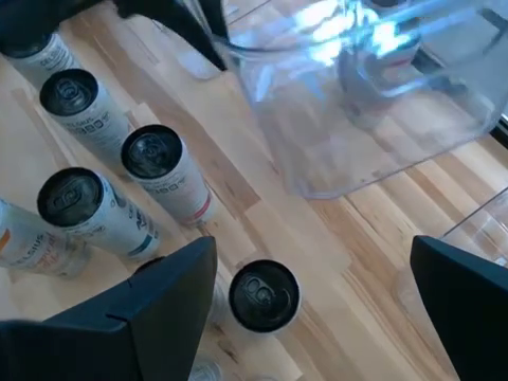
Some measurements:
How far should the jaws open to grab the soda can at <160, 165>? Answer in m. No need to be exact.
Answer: 0.05 m
